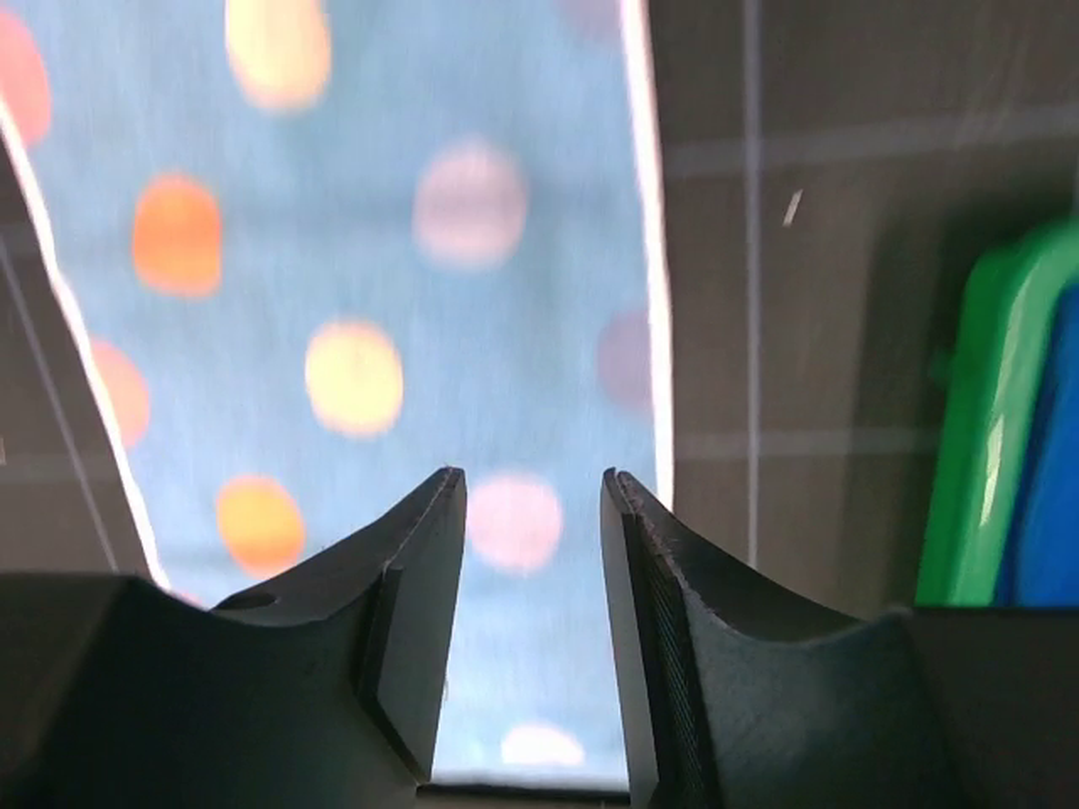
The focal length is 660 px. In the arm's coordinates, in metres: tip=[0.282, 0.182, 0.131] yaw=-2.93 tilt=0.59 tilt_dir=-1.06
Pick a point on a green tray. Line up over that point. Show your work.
Green tray: pixel (1017, 282)
Going straight down, the gripper lands at: (593, 359)
Offset right in the image ≈ 0.119 m
Offset up in the image ≈ 0.042 m
Image right, in the arm's axes = (cos(yaw), sin(yaw)) = (cos(-2.93), sin(-2.93)) = (-0.978, -0.210)
Image up, in the arm's axes = (-sin(yaw), cos(yaw)) = (0.210, -0.978)
Move = offset right · image right + offset up · image up = 0.119 · (-0.978, -0.210) + 0.042 · (0.210, -0.978) = (-0.108, -0.066) m
Target = tip + move = (0.282, 0.182) + (-0.108, -0.066) = (0.174, 0.116) m
Length of the move = √((-0.108)² + (-0.066)²) = 0.127 m
Lined up before moving (within 0.02 m)? 0.127 ≥ 0.02, so no
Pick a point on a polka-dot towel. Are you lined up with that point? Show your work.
Polka-dot towel: pixel (349, 223)
Going straight down, the gripper lands at: (593, 359)
Offset right in the image ≈ -0.098 m
Offset up in the image ≈ 0.051 m
Image right, in the arm's axes = (cos(yaw), sin(yaw)) = (cos(-2.93), sin(-2.93)) = (-0.978, -0.210)
Image up, in the arm's axes = (-sin(yaw), cos(yaw)) = (0.210, -0.978)
Move = offset right · image right + offset up · image up = -0.098 · (-0.978, -0.210) + 0.051 · (0.210, -0.978) = (0.107, -0.029) m
Target = tip + move = (0.282, 0.182) + (0.107, -0.029) = (0.389, 0.153) m
Length of the move = √(0.107² + (-0.029)²) = 0.111 m
Lined up (within 0.02 m)? 0.111 ≥ 0.02, so no
